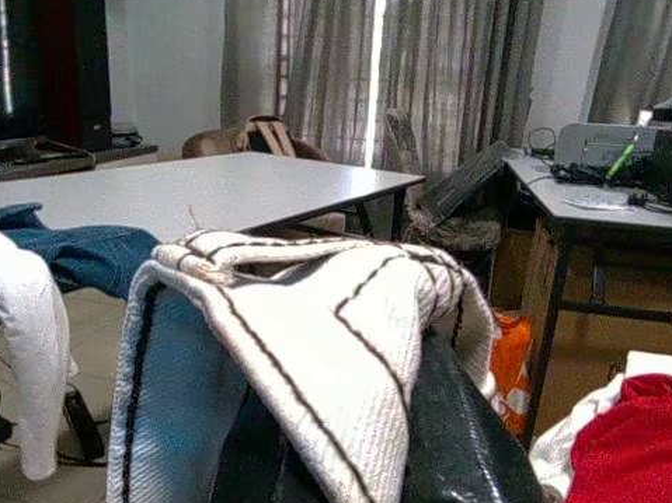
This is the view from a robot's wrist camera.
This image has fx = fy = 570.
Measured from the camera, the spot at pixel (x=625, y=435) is 42.4 cm away.
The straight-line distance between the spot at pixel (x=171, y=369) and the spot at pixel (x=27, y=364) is 67.4 cm.
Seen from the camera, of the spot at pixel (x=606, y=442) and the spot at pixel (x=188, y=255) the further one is the spot at pixel (x=606, y=442).
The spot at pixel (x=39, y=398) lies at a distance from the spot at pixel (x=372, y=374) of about 73.7 cm.
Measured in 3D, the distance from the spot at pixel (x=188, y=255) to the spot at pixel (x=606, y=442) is 43.8 cm.
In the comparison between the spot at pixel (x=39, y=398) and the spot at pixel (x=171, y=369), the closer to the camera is the spot at pixel (x=171, y=369).
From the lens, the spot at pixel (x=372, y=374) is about 6.2 cm away.
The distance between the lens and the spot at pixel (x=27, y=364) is 65.7 cm.
